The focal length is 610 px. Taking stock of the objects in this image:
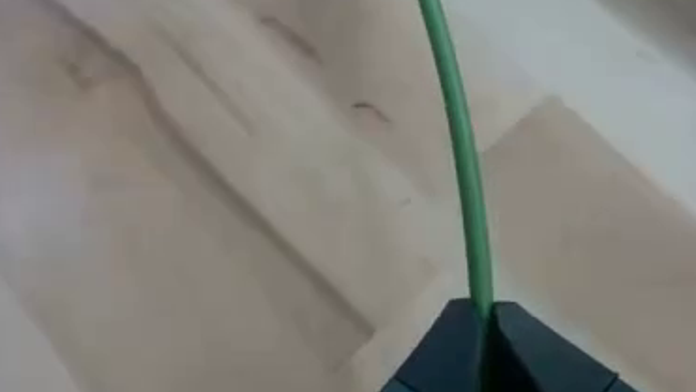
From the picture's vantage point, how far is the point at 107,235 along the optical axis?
157mm

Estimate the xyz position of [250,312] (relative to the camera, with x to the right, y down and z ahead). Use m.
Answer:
(-0.022, 0.027, 0.145)

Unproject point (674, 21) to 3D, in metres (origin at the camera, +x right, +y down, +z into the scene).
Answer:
(0.087, -0.047, 0.153)

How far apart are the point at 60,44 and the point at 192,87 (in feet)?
0.133

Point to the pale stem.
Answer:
[460,141]

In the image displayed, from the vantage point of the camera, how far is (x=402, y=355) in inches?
5.34

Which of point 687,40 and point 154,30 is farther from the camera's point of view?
point 154,30

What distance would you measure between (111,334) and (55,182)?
0.043 meters

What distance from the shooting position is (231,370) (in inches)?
5.54

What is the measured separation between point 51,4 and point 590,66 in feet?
0.489

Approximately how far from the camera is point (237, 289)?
0.483 feet

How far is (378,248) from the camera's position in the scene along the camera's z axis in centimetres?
14.5

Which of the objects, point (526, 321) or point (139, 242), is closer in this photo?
point (526, 321)

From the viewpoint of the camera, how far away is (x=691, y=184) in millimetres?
138

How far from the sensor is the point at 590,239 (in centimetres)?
13.7

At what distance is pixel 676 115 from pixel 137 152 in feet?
0.449

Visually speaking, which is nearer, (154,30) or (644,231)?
(644,231)

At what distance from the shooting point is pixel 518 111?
5.97 inches
